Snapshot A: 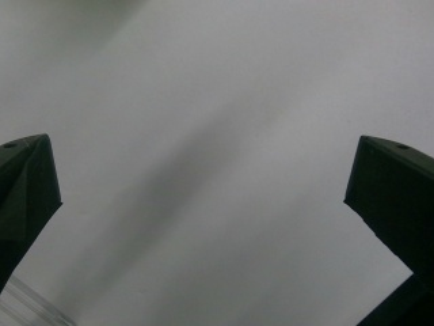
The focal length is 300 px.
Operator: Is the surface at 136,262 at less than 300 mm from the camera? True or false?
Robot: True
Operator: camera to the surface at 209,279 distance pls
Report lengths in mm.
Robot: 168 mm
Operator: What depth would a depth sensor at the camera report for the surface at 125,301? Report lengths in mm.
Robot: 161 mm
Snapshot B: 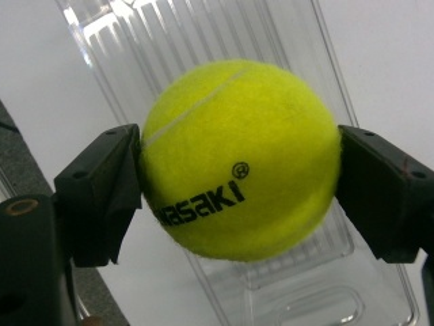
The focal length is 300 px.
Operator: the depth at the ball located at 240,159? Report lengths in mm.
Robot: 67 mm
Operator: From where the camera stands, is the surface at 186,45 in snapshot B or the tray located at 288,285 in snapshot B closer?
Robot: The surface at 186,45 in snapshot B
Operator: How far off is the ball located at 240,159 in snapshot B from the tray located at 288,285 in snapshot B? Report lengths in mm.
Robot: 201 mm
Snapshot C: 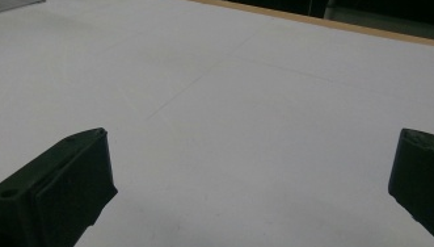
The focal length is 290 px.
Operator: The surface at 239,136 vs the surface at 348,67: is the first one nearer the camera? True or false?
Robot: True
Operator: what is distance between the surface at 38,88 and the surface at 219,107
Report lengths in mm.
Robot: 156 mm
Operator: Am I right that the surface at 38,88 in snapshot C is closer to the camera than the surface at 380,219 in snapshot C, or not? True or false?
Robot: False
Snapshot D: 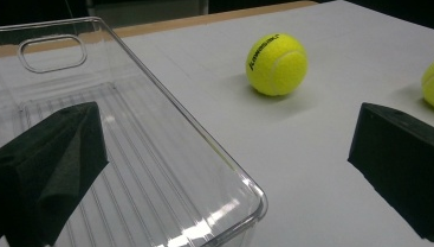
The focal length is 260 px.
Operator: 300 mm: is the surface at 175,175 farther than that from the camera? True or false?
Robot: False
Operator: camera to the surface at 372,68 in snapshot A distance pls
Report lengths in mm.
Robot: 166 mm
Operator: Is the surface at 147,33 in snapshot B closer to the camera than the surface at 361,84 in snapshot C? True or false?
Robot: True
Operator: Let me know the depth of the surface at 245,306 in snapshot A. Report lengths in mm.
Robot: 174 mm
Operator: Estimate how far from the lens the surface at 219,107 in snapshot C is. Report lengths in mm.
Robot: 230 mm
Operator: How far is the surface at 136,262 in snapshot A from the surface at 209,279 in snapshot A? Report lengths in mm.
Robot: 43 mm
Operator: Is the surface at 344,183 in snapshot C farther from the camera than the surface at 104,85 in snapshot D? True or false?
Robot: False
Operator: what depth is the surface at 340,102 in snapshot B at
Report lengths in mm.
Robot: 200 mm
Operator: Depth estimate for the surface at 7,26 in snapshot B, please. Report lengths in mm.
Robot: 192 mm
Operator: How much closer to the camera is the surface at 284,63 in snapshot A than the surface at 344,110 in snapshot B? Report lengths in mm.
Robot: 43 mm
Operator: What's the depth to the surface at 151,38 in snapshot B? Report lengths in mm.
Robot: 192 mm
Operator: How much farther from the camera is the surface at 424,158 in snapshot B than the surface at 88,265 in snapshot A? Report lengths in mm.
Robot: 53 mm
